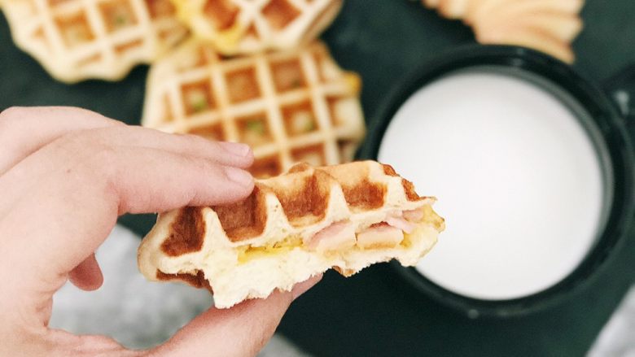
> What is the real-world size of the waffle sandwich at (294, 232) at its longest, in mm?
around 88 mm
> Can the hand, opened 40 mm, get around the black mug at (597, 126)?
no
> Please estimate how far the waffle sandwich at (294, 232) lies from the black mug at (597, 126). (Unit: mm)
around 144 mm
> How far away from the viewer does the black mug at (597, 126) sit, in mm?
around 347 mm
